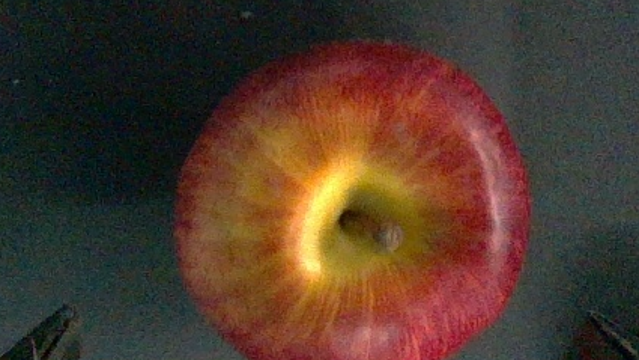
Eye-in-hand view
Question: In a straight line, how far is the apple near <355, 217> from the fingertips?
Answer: around 24 millimeters

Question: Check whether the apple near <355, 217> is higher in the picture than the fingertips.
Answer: yes

